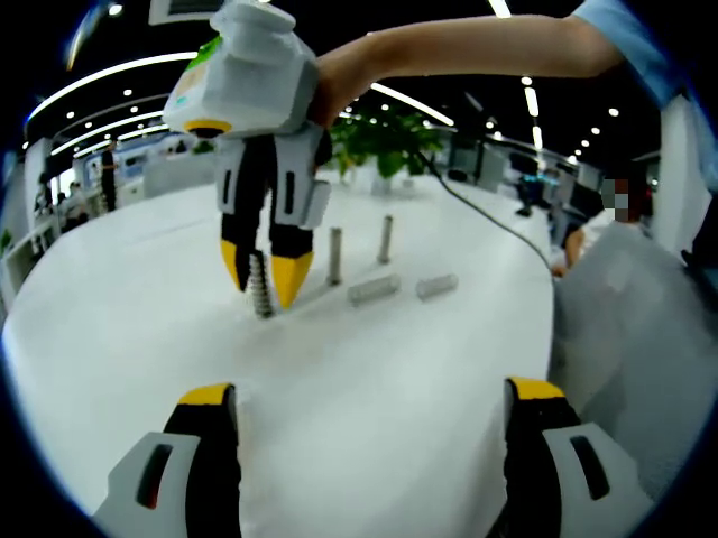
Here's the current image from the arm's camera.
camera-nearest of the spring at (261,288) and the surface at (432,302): the spring at (261,288)
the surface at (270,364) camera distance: 0.147 m
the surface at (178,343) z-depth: 0.142 m
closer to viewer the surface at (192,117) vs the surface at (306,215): the surface at (192,117)
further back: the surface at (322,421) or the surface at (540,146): the surface at (540,146)
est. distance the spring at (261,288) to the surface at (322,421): 0.110 m
